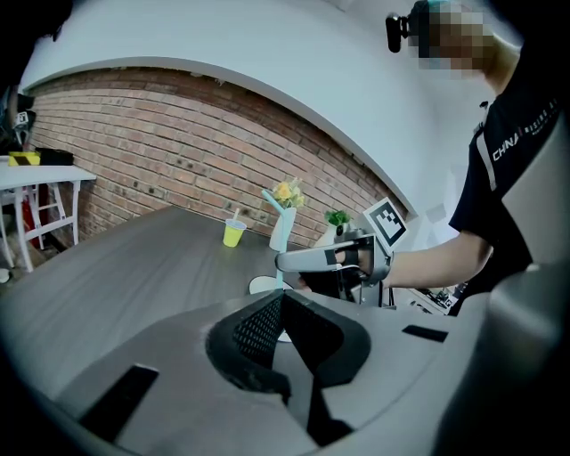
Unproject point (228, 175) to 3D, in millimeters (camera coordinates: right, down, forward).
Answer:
(-280, -256, 619)

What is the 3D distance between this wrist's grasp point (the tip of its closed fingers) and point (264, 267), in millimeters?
325

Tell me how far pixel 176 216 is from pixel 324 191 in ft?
2.594

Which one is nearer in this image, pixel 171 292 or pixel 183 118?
pixel 171 292

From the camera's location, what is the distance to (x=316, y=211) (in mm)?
826

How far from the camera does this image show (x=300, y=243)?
85.3cm

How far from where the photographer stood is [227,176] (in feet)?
2.036

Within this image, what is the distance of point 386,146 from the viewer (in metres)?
0.691

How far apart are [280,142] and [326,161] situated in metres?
0.301

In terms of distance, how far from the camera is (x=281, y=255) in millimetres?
178

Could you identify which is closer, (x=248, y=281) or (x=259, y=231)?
(x=248, y=281)

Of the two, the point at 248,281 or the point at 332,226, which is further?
the point at 332,226

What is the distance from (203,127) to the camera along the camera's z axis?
1.686ft

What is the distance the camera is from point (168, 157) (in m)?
0.498

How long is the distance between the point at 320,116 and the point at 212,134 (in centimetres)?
53.2

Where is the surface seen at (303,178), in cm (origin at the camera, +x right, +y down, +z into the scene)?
(10.6, -27.4, 74.2)

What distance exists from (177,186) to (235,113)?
0.467 metres

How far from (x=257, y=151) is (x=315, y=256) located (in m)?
0.651

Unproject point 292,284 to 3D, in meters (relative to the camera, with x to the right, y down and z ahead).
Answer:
(0.023, 0.175, 0.384)

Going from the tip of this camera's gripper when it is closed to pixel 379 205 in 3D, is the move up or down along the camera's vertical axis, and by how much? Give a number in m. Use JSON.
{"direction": "up", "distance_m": 0.083}

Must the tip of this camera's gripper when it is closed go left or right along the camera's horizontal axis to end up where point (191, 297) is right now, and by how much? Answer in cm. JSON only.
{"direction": "left", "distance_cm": 17.4}

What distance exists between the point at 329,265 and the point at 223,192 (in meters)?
0.641

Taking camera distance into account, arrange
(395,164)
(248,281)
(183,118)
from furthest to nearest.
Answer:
(395,164)
(183,118)
(248,281)

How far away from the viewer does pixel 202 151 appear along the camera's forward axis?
1.798 feet

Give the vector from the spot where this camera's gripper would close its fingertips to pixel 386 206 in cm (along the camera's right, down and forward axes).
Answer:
(13.9, -8.3, 5.8)

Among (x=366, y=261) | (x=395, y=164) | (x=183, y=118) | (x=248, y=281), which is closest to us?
(x=366, y=261)

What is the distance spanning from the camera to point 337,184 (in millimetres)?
822
